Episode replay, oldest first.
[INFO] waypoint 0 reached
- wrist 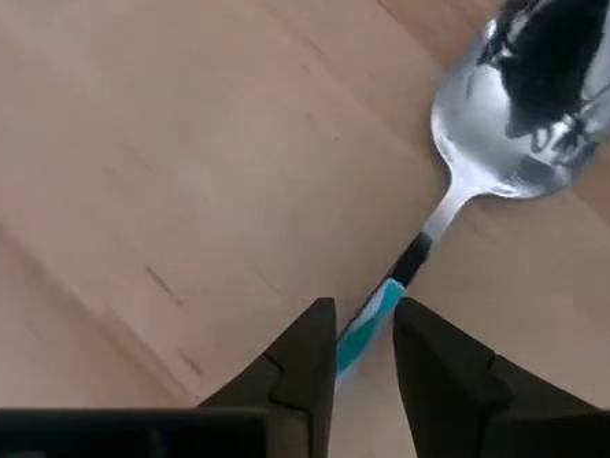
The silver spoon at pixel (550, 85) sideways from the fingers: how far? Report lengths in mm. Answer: 36 millimetres to the right
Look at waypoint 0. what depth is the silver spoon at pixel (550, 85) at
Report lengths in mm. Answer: 92 millimetres
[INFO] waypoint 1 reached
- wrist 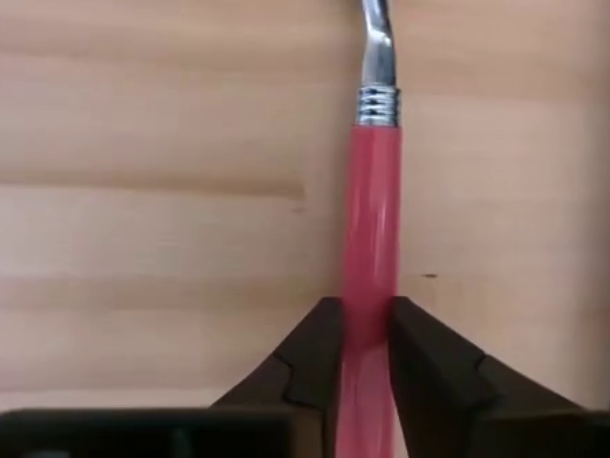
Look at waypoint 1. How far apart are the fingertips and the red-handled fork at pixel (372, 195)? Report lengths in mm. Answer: 31 millimetres
